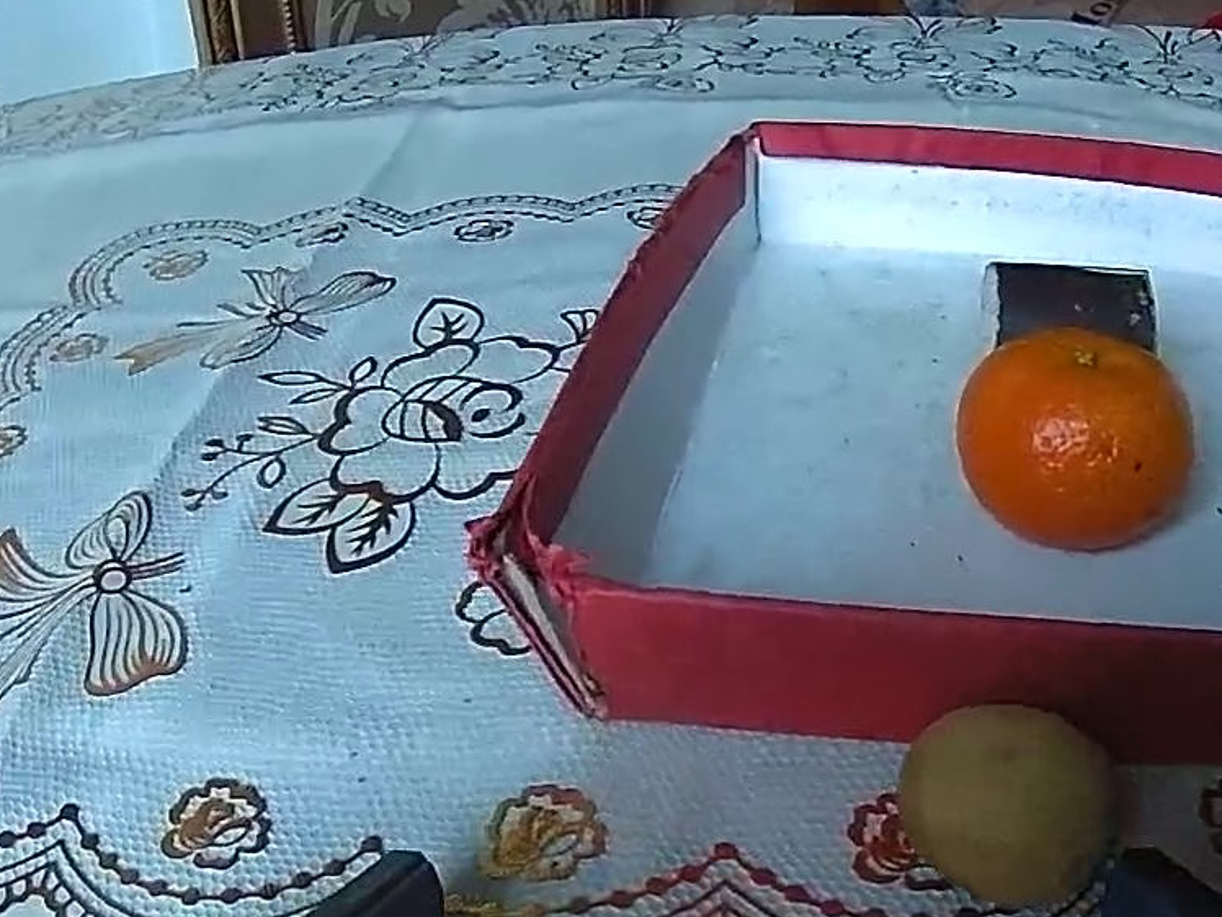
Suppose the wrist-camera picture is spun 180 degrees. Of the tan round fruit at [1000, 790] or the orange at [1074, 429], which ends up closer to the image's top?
the tan round fruit
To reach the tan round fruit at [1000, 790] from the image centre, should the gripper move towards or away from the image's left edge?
away from
